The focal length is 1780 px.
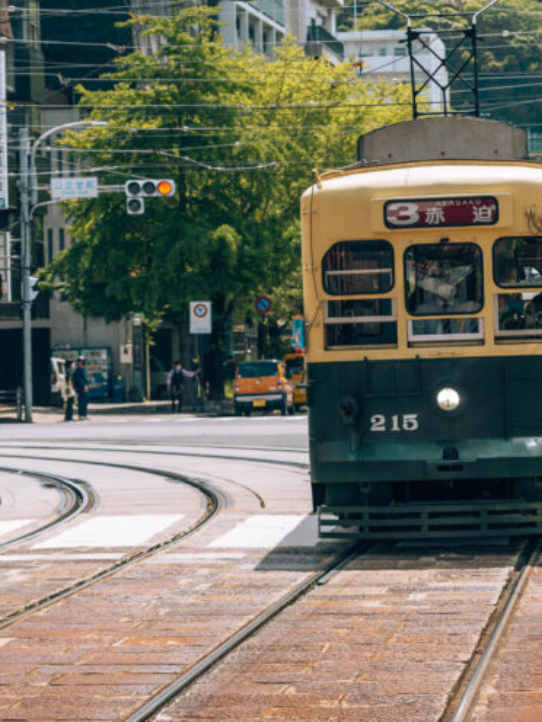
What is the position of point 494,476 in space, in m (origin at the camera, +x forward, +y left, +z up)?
(15.40, -1.93, -1.00)

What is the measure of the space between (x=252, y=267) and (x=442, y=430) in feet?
133

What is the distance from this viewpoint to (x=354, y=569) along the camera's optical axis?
15058 mm

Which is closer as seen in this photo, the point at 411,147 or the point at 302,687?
the point at 302,687

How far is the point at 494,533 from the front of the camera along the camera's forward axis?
615 inches

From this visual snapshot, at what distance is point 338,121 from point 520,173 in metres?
47.0

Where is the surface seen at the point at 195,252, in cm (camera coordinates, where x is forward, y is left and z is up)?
(5431, 229, 331)

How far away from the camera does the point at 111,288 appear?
2180 inches

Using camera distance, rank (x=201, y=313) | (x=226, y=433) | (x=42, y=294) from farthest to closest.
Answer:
(x=42, y=294)
(x=201, y=313)
(x=226, y=433)

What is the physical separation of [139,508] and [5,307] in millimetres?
42012

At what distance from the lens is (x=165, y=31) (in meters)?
55.9

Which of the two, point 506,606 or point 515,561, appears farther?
point 515,561

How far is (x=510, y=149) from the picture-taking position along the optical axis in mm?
16503

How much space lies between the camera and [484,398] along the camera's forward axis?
1549 cm

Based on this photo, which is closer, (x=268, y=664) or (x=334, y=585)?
(x=268, y=664)

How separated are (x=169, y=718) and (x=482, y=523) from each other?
22.1ft

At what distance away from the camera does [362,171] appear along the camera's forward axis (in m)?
16.2

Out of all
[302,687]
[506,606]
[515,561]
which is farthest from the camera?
[515,561]

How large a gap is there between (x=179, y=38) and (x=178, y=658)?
46.2 metres

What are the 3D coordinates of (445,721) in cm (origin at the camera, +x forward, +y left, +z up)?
(908, -88, -182)

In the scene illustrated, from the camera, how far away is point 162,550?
1692 cm

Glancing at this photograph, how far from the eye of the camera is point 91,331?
68277mm

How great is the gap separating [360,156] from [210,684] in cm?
791
